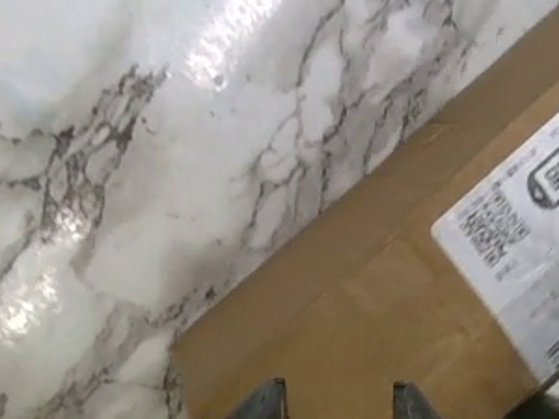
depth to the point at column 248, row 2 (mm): 267
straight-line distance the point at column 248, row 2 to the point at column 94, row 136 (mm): 71
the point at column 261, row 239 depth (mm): 270
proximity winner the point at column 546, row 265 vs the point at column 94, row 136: point at column 546, row 265
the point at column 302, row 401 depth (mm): 196
